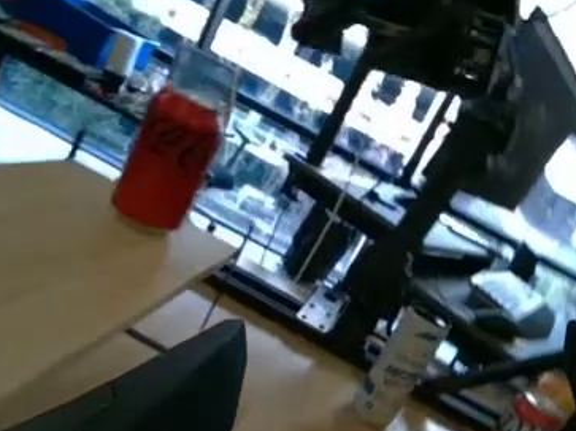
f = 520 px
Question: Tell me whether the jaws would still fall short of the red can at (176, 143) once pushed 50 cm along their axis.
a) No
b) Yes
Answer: a) No

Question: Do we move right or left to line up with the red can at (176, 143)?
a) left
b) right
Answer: a) left

